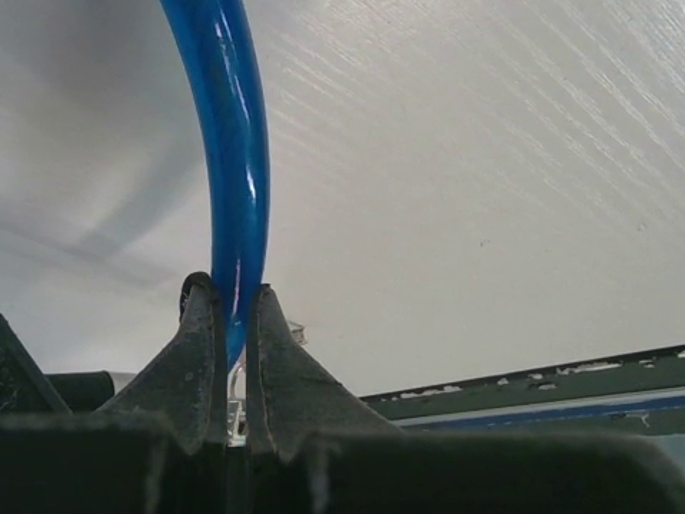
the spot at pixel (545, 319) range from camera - 10 in.
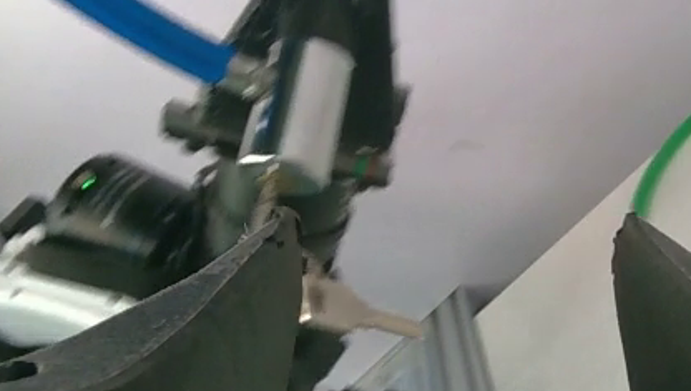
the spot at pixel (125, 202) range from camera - 13 in.
